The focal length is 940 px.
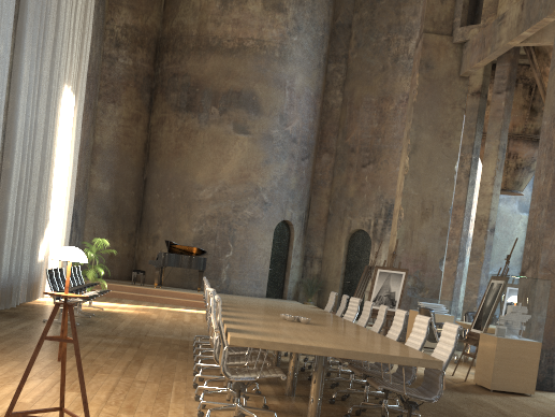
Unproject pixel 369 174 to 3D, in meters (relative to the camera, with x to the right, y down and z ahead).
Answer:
(2.62, -0.93, 27.55)

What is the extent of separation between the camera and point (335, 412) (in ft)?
29.1

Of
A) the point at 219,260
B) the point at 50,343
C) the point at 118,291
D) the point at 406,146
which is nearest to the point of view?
the point at 50,343

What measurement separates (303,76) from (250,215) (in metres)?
4.24

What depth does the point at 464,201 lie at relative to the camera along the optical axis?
21.5 metres

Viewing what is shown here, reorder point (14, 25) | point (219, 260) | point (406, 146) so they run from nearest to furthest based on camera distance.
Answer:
1. point (14, 25)
2. point (406, 146)
3. point (219, 260)

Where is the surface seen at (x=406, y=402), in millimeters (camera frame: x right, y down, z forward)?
(1050, 1574, 7624)

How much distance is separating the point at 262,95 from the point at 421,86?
7.18 metres

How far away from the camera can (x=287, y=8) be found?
27155 mm

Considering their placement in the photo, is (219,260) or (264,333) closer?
(264,333)

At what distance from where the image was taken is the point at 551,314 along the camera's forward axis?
1345cm

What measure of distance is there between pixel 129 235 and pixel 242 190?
3.72 m

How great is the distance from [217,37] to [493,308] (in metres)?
27.2

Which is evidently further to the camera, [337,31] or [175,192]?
[337,31]

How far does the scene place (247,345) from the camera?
6.90 m

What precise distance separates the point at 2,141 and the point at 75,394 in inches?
302

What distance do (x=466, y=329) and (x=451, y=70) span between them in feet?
19.8

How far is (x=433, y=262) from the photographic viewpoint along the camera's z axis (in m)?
20.4

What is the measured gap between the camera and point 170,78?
90.4ft

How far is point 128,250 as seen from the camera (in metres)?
27.6

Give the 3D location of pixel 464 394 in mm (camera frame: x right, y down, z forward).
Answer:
(2316, 2308, 11676)

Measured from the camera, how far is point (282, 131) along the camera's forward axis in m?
27.1
